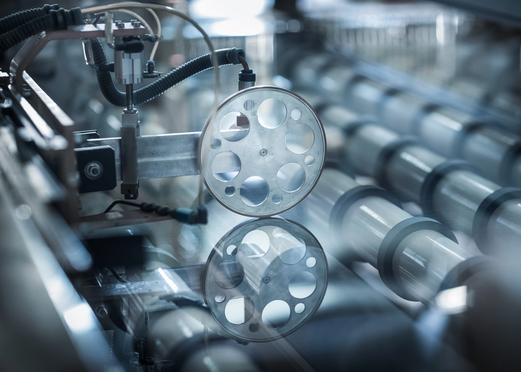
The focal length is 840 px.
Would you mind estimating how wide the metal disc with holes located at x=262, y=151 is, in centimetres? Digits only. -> 15.0
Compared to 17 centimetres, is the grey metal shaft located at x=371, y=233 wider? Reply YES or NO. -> NO
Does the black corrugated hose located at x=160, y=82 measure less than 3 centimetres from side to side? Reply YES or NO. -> YES
